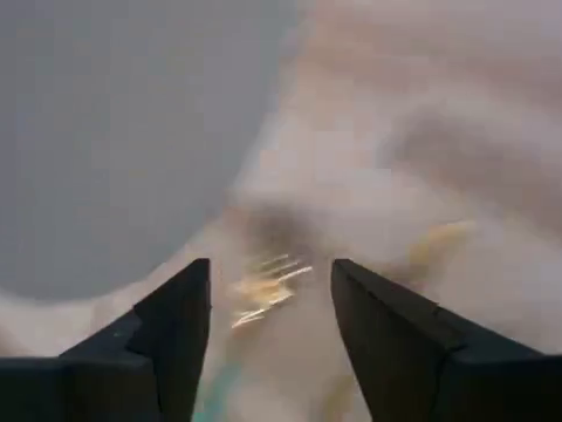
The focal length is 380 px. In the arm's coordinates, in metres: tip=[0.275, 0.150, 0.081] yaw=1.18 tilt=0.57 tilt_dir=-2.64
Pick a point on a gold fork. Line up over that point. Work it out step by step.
Gold fork: at (265, 287)
Spot straight below the gripper: (338, 246)
Gap right in the picture ≈ -0.038 m
Gap up in the picture ≈ -0.023 m
Picture right, in the arm's axes = (cos(yaw), sin(yaw)) = (cos(1.18), sin(1.18)) = (0.381, 0.925)
Picture up, in the arm's axes = (-sin(yaw), cos(yaw)) = (-0.925, 0.381)
Move = gap right × picture right + gap up × picture up = -0.038 × (0.381, 0.925) + (-0.023) × (-0.925, 0.381) = (0.007, -0.044) m
Target = tip + move = (0.275, 0.150) + (0.007, -0.044) = (0.282, 0.106) m
Length of the move = √(0.007² + (-0.044)²) = 0.045 m
Already lined up (within 0.02 m)? 0.045 ≥ 0.02, so no
